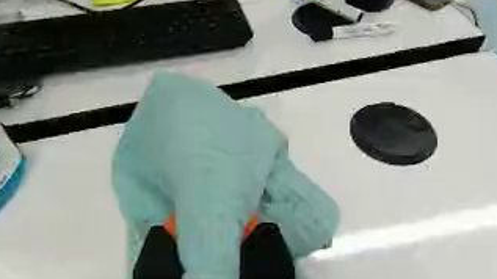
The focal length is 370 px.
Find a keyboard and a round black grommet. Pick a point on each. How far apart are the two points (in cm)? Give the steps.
Keyboard: pixel (102, 47), depth ~ 50.0 cm
Round black grommet: pixel (394, 132), depth ~ 41.3 cm
Difference in the image plane ~ 36.6 cm
Depth difference = 50.0 - 41.3 = 8.7 cm
Straight-line distance = sqrt(difference in the image plane**2 + depth difference**2) = sqrt(36.6**2 + 8.7**2) = 37.6 cm
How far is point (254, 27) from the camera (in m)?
0.545
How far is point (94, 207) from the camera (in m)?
0.383
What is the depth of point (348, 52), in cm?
49.7
